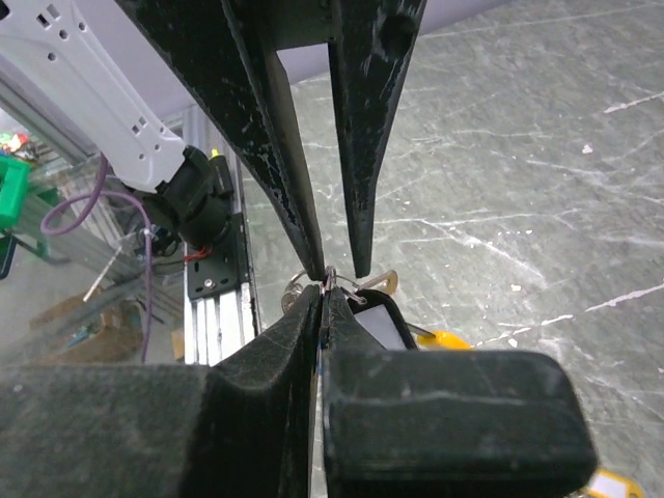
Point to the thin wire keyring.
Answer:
[354, 297]

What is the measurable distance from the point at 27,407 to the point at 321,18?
0.318 ft

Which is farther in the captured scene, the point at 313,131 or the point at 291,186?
the point at 313,131

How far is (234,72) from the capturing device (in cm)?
8.8

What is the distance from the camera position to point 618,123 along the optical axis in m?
0.491

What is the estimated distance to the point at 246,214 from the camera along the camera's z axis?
575 millimetres

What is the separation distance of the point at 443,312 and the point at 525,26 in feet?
1.579

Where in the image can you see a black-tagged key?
(386, 320)

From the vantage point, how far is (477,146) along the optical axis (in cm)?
52.8

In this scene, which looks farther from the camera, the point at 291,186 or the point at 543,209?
the point at 543,209

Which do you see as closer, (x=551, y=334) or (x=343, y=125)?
(x=343, y=125)

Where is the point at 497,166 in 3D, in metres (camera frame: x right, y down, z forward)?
(0.196, -0.099, 0.505)

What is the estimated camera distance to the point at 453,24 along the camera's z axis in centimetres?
66.4

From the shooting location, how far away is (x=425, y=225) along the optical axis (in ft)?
1.604

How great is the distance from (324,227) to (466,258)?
0.592 feet

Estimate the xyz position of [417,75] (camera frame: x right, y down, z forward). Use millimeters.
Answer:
(120, -262, 624)

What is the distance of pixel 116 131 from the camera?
395 mm

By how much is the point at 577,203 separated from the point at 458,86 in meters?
0.248

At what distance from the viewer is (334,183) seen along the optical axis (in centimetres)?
55.9
